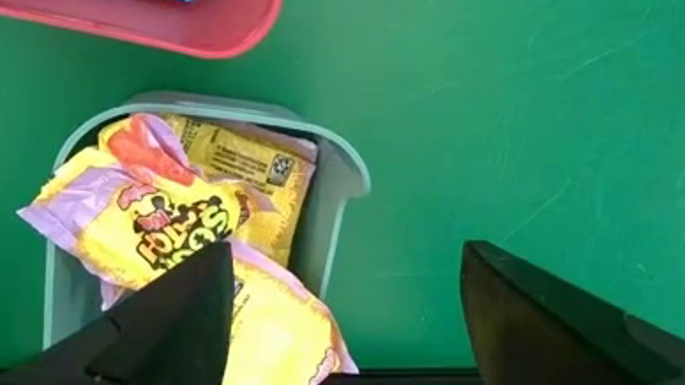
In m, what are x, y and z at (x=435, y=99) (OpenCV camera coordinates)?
(0.041, -0.042, 0.260)

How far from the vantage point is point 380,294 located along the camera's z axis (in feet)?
0.969

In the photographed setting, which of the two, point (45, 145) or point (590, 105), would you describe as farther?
point (590, 105)

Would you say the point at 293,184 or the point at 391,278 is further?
the point at 391,278

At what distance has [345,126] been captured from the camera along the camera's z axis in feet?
0.833

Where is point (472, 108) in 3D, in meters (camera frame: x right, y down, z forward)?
(0.059, -0.039, 0.266)

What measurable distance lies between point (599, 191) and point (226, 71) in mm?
199

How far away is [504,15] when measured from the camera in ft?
0.825

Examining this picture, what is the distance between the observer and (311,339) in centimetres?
22.6

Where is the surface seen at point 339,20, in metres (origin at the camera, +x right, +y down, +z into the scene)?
(-0.001, -0.071, 0.234)

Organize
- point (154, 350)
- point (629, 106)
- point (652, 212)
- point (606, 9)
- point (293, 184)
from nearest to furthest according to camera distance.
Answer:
point (154, 350), point (293, 184), point (606, 9), point (629, 106), point (652, 212)

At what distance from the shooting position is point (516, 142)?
0.279 m

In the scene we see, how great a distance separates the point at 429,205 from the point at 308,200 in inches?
2.62

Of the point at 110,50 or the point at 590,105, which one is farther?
the point at 590,105

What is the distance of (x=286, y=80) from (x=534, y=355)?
0.176m

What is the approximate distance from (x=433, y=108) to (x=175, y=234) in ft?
0.432

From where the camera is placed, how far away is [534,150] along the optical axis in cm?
28.3

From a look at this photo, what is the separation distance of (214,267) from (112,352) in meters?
0.027

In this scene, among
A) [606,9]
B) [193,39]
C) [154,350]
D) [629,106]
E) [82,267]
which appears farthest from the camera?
[629,106]

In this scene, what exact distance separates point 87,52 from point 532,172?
0.691 ft

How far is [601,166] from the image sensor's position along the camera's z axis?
0.297m

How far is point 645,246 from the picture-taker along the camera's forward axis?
32.5 cm

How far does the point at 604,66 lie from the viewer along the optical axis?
0.899 ft
